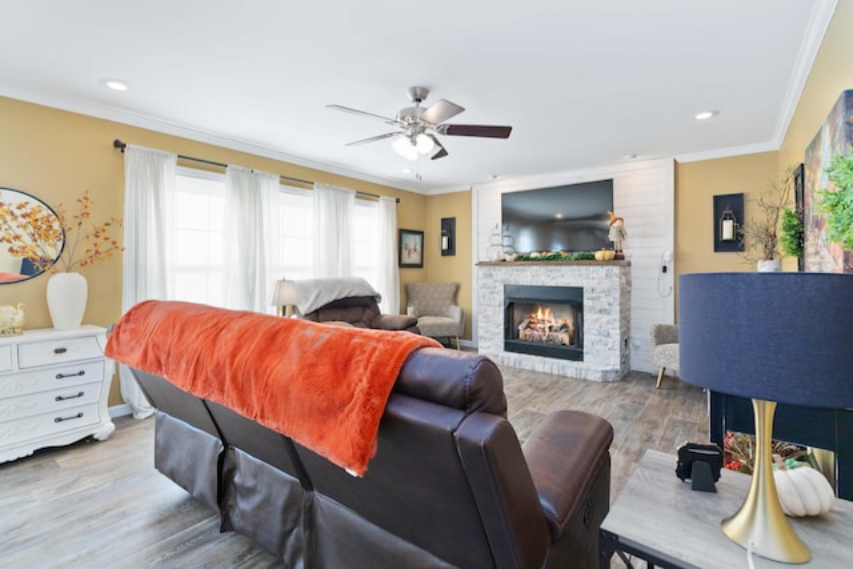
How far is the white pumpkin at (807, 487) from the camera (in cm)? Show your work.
Endpoints: (776, 491), (832, 491)
Real size ≈ 13.5 cm
Size in the image = 832 − 776 = 56 px
Focal length ≈ 410 px
Depth = focal length × real size ÷ size in the image = 410 × 13.5 ÷ 56 = 98.8 cm
